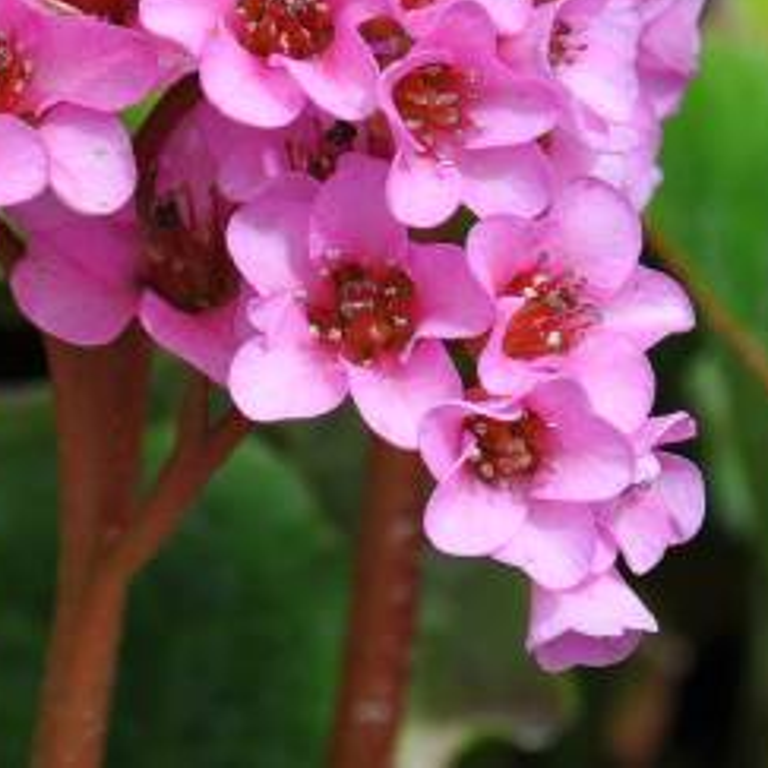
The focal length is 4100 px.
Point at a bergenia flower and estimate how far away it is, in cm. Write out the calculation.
Position in the image: (349, 304)
Edges: (276, 188), (418, 431)
Size in the image = √((418 - 276)² + (431 - 188)²) = 281 px
Actual size ≈ 2.2 cm
Depth = focal length × actual size / size in the image = 4100 × 2.2 / 281 = 32.1 cm
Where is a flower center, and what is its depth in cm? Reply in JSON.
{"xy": [188, 254], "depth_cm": 32.7}
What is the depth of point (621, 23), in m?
0.332
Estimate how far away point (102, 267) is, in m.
0.324
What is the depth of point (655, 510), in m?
0.321
